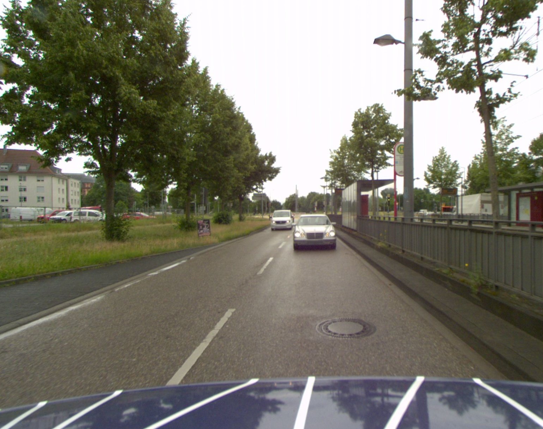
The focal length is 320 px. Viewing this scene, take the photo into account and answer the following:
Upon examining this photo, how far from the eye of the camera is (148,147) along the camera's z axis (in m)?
16.9

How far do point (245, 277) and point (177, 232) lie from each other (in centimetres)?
1691

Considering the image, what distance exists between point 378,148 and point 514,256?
35.5 feet

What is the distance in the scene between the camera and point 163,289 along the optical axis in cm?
769

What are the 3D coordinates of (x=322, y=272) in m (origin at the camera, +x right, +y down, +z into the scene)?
(1.42, 1.57, 8.49)

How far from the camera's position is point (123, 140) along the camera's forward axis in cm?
1667

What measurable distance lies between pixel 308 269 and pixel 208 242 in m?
8.63

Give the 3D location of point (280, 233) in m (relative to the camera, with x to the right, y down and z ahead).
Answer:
(0.87, 1.50, 25.78)

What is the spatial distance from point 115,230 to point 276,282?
10766 millimetres

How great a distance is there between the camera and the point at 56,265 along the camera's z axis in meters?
9.72

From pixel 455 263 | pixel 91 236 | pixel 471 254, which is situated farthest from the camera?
pixel 91 236

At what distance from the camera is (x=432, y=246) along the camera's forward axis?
19.7ft

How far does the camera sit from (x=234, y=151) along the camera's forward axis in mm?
25194

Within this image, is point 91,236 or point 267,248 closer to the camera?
point 267,248

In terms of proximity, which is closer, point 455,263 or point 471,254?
point 471,254

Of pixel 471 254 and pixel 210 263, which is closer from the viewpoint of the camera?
pixel 471 254

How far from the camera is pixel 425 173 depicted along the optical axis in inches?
1336

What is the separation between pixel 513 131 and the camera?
72.8 feet

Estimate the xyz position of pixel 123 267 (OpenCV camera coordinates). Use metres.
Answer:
(-4.47, 1.65, 10.64)

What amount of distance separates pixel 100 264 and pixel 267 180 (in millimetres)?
35187

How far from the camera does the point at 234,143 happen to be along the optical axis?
2415 cm

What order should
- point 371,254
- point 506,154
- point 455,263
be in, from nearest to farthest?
point 455,263 < point 371,254 < point 506,154

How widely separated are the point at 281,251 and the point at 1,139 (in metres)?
11.3
